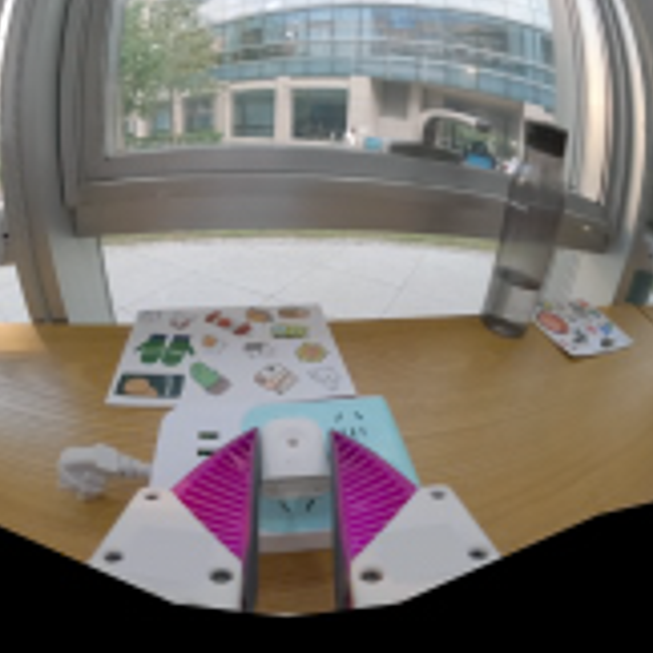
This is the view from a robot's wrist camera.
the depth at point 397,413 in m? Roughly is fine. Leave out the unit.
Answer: 0.32
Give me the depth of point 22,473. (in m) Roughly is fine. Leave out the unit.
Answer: 0.19
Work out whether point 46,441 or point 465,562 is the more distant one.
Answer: point 46,441
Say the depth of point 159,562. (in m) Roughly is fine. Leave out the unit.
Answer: 0.06
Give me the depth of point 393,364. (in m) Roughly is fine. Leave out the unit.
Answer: 0.38
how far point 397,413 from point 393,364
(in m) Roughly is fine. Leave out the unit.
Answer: 0.07
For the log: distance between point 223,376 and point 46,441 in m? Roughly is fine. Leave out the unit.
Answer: 0.19
